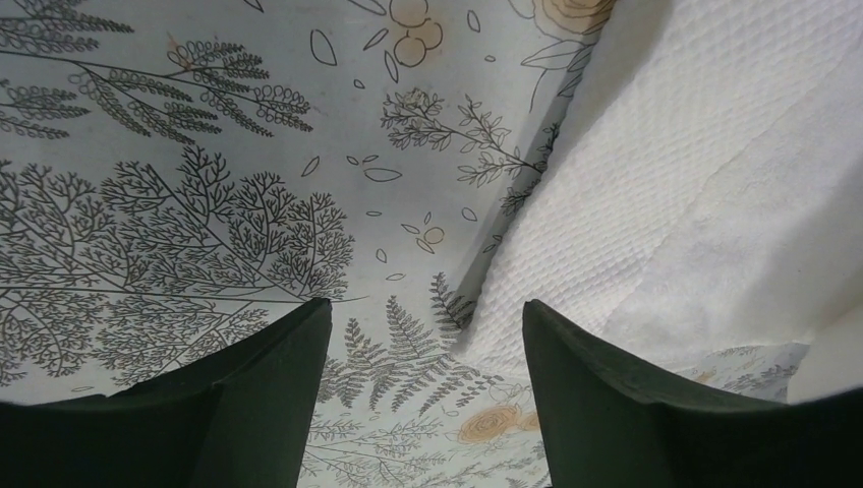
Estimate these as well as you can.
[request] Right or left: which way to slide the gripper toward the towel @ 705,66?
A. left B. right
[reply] B
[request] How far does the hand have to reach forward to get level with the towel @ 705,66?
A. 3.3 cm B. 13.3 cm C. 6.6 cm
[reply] A
